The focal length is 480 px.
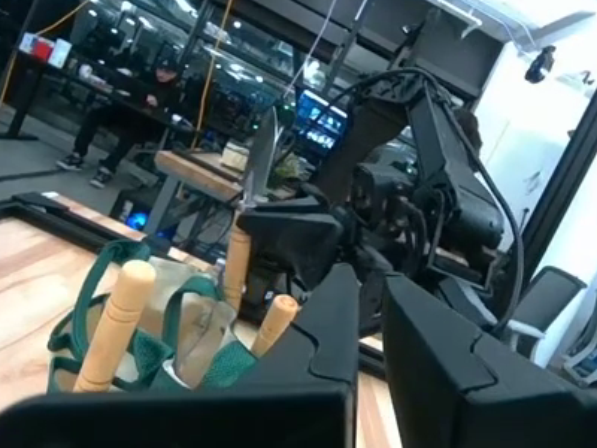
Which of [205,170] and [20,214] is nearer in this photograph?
[20,214]

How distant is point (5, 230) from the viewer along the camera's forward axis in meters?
0.70

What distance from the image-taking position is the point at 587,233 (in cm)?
347.0

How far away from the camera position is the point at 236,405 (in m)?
0.04

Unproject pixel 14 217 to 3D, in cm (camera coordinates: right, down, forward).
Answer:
(-42.4, -1.1, 75.5)

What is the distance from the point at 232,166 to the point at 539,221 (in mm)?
1845

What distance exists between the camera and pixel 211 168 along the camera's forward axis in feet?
7.10

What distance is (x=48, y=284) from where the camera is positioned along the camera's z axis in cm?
61.4

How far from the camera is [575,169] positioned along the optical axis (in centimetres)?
72.5

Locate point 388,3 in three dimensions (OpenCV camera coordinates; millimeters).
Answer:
(805, -1959, 4192)

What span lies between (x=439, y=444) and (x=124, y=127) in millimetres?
4276

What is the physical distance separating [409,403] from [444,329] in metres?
0.02

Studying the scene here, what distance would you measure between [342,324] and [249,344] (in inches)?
25.47

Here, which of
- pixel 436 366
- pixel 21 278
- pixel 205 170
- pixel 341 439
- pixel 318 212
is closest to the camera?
pixel 341 439

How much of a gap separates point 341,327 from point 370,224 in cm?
31.7

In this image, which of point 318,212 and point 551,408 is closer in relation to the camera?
point 551,408

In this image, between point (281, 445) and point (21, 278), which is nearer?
point (281, 445)

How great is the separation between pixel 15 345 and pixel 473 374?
1.668 feet

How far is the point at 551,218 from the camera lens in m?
0.74

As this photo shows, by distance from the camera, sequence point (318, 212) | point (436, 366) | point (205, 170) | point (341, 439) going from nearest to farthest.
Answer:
point (341, 439) < point (436, 366) < point (318, 212) < point (205, 170)

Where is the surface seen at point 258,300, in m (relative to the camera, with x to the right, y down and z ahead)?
(-0.061, 0.120, 0.772)

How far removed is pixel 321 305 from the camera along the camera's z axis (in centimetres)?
8.7

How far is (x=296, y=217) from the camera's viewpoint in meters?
0.38
